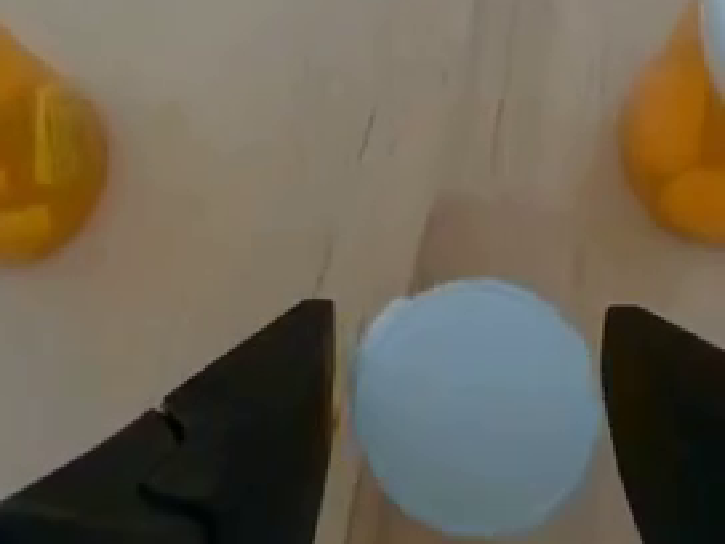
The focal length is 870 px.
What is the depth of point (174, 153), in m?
0.159
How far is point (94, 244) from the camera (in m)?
0.157
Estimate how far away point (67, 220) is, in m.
0.152
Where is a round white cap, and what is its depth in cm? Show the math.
Position in the image: (473, 377)
Endpoints: (477, 281), (477, 534)
Apparent size = 534 - 281 = 253 px
True size: about 2.6 cm
Depth = focal length * true size / apparent size = 870 * 2.6 / 253 = 8.9 cm
